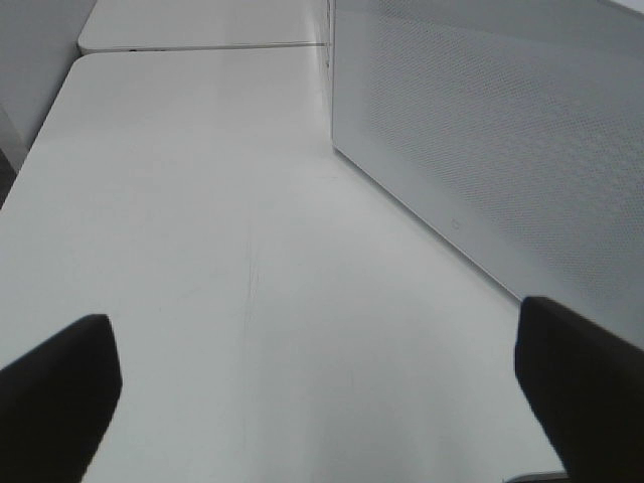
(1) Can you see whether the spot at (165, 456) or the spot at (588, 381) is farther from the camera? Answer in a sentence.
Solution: Between the spot at (588, 381) and the spot at (165, 456), the one that lies farther from the camera is the spot at (165, 456).
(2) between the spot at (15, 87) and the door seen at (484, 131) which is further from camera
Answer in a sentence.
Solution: For the spot at (15, 87) versus the door seen at (484, 131), the deeper object is the spot at (15, 87).
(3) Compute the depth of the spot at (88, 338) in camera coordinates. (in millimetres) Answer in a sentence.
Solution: The spot at (88, 338) has a depth from the camera of 106 mm.
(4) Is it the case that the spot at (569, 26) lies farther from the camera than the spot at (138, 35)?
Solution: no
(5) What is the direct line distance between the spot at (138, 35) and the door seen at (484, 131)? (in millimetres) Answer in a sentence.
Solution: The distance from the spot at (138, 35) to the door seen at (484, 131) is 634 mm.
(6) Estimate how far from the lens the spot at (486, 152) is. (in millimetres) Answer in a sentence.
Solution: Seen from the camera, the spot at (486, 152) lies at a depth of 389 mm.
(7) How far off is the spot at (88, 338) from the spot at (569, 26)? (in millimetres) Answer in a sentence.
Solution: The distance separating the spot at (569, 26) and the spot at (88, 338) is roughly 303 mm.
